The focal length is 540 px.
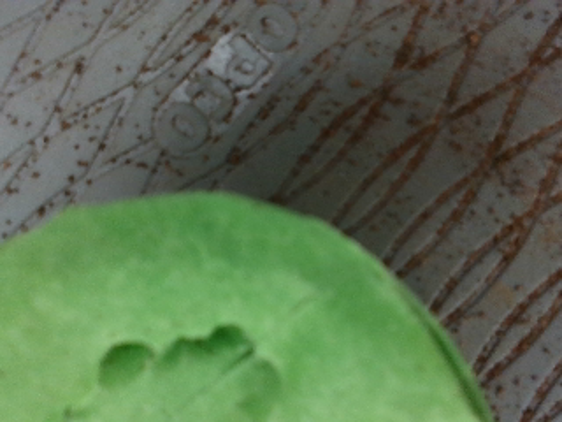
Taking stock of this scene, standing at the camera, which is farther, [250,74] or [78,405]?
[250,74]

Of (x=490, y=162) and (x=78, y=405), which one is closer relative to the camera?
(x=78, y=405)

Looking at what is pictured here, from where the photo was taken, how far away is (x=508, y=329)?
0.08 metres

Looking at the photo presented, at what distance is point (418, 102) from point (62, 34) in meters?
0.06

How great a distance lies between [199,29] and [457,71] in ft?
0.14

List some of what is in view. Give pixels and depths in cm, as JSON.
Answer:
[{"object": "pod", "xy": [211, 326], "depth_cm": 4.7}]

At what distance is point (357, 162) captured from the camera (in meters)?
0.09

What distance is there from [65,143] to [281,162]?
1.37 inches

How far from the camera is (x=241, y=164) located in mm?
86

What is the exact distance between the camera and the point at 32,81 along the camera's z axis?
88 mm

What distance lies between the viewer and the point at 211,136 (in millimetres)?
86

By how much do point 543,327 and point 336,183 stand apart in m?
0.04

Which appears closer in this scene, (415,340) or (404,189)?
(415,340)

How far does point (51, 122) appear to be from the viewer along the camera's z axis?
87 mm

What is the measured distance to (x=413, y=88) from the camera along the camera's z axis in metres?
0.09

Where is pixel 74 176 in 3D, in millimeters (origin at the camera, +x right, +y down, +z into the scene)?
(-34, -5, 86)

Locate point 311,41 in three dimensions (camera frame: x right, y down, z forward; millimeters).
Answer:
(4, -27, 87)

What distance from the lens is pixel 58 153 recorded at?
0.09m
